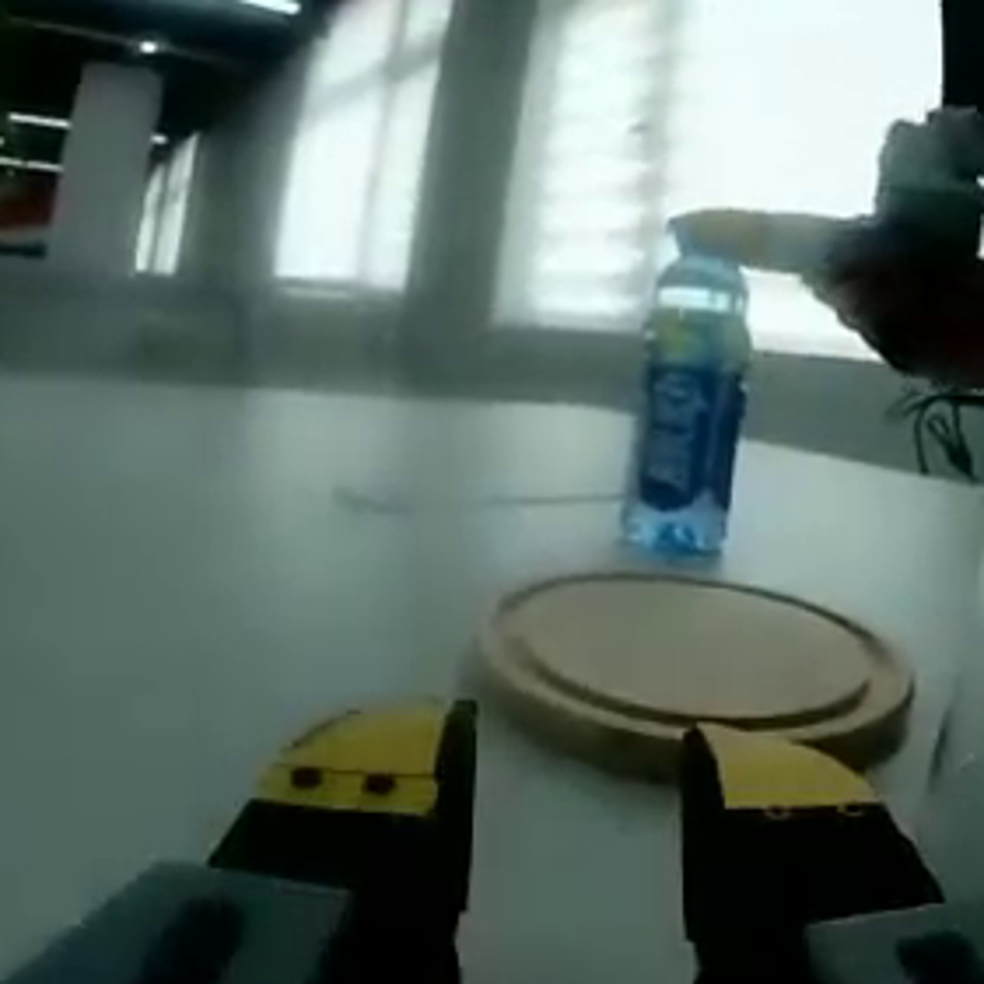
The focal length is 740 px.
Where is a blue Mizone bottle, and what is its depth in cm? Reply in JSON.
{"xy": [698, 316], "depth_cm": 44.2}
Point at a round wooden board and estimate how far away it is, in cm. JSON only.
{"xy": [611, 663], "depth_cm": 25.2}
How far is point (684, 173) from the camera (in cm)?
188.3
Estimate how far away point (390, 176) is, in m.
2.996
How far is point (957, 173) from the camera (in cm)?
36.7
